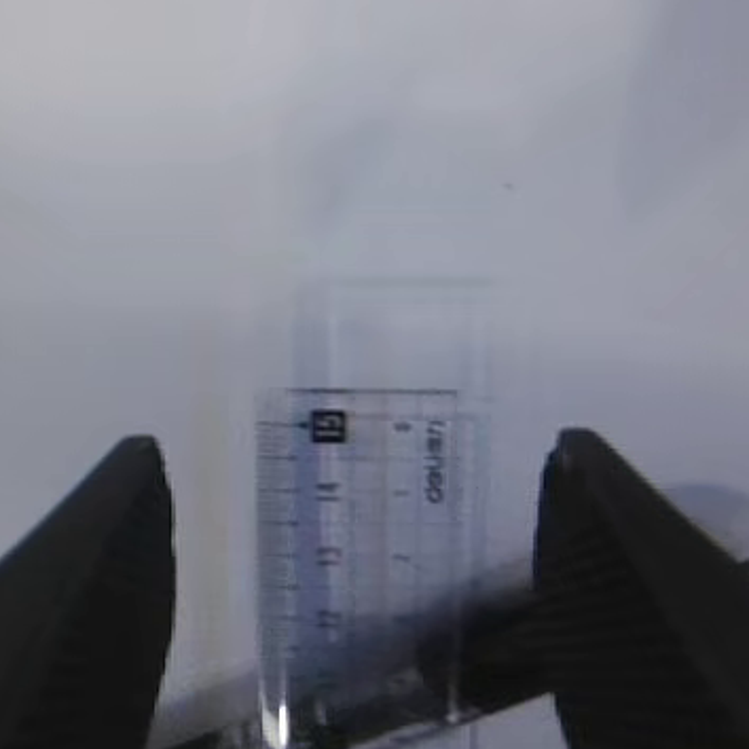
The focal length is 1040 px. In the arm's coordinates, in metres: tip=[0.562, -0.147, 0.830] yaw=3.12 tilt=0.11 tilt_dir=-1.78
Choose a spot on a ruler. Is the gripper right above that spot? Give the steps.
Ruler: at (360, 574)
Spot straight below the gripper: (339, 332)
Error right in the picture ≈ 0.003 m
Error up in the picture ≈ -0.039 m
Picture right, in the arm's axes = (cos(yaw), sin(yaw)) = (cos(3.12), sin(3.12)) = (-1.000, 0.022)
Picture up, in the arm's axes = (-sin(yaw), cos(yaw)) = (-0.022, -1.000)
Move = error right × picture right + error up × picture up = 0.003 × (-1.000, 0.022) + (-0.039) × (-0.022, -1.000) = (-0.002, 0.039) m
Goal = tip + move = (0.562, -0.147) + (-0.002, 0.039) = (0.560, -0.108) m
Distance to move = √((-0.002)² + 0.039²) = 0.039 m
Lined up (within 0.02 m)? 0.039 ≥ 0.02, so no
